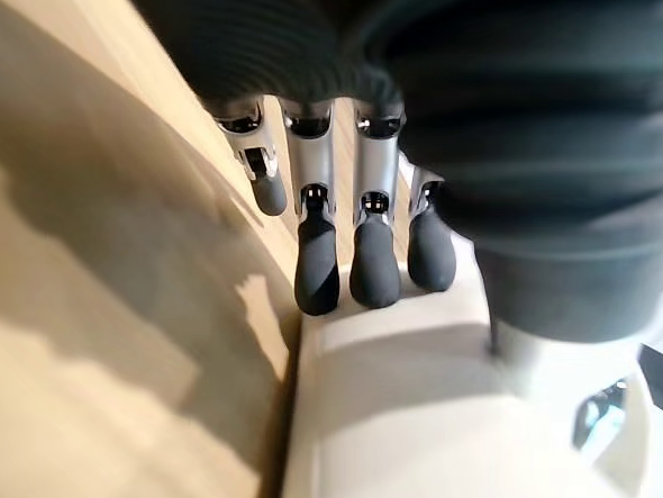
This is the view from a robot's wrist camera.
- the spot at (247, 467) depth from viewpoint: 0.060 m
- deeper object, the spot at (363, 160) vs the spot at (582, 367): The spot at (363, 160)
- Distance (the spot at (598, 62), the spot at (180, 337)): 0.068 m
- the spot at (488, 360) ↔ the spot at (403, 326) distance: 0.023 m
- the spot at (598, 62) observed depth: 0.035 m
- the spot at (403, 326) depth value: 0.089 m
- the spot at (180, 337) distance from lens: 0.058 m
